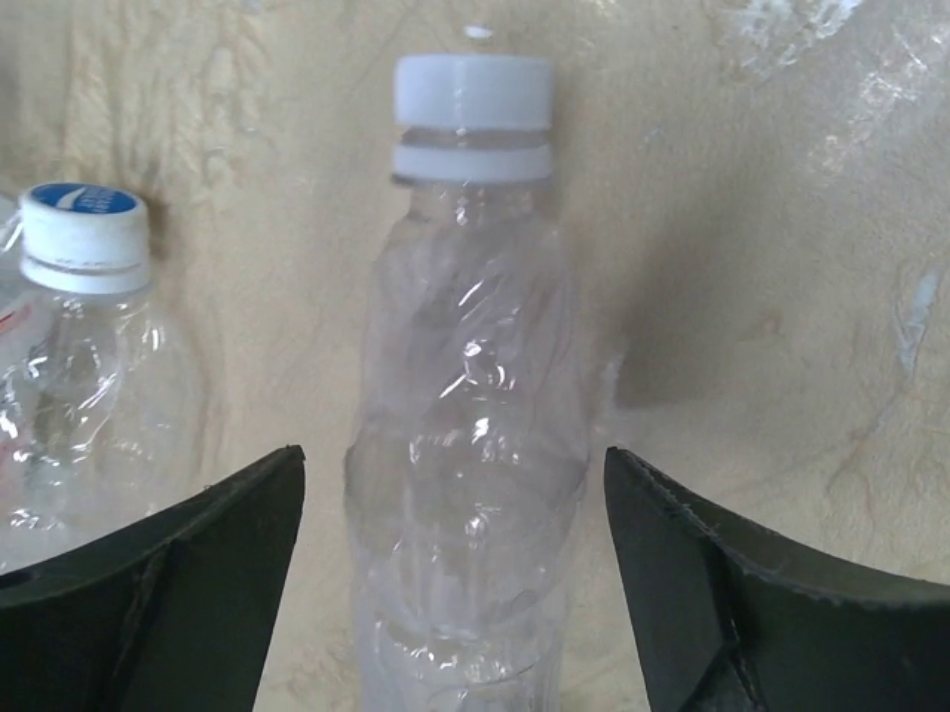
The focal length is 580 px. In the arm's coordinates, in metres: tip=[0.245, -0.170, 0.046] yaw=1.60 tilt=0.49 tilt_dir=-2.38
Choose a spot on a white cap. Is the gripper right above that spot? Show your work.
White cap: at (83, 230)
Going straight down, the gripper lands at: (460, 443)
Error right in the picture ≈ -0.105 m
Error up in the picture ≈ 0.048 m
Picture right, in the arm's axes = (cos(yaw), sin(yaw)) = (cos(1.60), sin(1.60)) = (-0.029, 1.000)
Picture up, in the arm's axes = (-sin(yaw), cos(yaw)) = (-1.000, -0.029)
Move = error right × picture right + error up × picture up = -0.105 × (-0.029, 1.000) + 0.048 × (-1.000, -0.029) = (-0.045, -0.106) m
New position = tip + move = (0.245, -0.170) + (-0.045, -0.106) = (0.200, -0.276) m
Length of the move = √((-0.045)² + (-0.106)²) = 0.115 m
Lined up (within 0.02 m)? 0.115 ≥ 0.02, so no
